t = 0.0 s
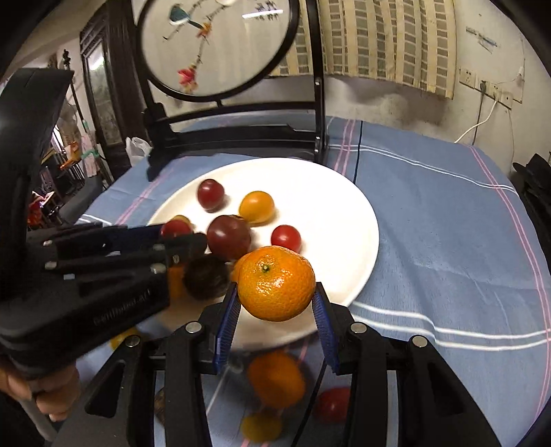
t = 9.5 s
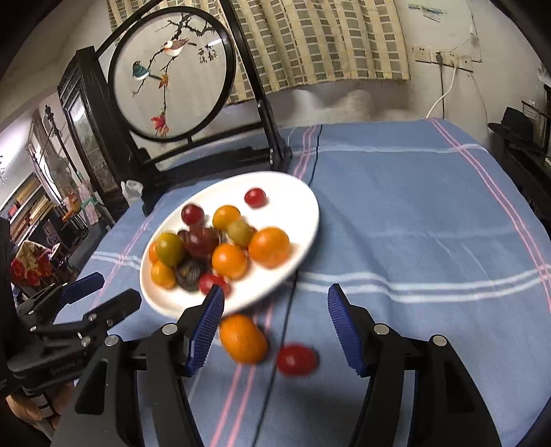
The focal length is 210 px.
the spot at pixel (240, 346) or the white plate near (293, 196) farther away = The white plate near (293, 196)
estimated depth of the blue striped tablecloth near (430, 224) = 0.210 metres
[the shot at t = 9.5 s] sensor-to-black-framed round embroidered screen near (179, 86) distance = 0.296 metres
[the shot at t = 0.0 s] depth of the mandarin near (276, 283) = 0.099 metres
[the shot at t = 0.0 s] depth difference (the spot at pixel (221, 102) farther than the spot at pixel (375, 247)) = 0.138 metres
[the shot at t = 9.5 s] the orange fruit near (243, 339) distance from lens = 0.149 metres
